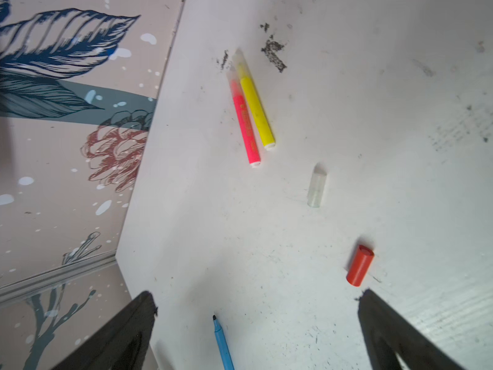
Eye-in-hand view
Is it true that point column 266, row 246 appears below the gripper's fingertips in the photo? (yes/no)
No.
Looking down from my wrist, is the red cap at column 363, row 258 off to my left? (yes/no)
no
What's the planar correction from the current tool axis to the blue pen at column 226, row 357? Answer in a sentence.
The in-plane displacement from the gripper axis to the blue pen at column 226, row 357 amounts to 5.9 centimetres to the left and 36.1 centimetres down.
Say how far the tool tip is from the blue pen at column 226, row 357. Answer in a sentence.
The distance separating the blue pen at column 226, row 357 from the fingertips is 39.5 centimetres.
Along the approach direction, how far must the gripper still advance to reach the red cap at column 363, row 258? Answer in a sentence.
The approach-axis offset between the TCP and the red cap at column 363, row 258 is 9.7 centimetres.
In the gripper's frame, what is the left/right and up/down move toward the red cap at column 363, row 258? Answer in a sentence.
To line the gripper up with the red cap at column 363, row 258 in its own frame, it should move 10.9 centimetres to the right and 7.2 centimetres down.
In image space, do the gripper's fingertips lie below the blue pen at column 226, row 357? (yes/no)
No.
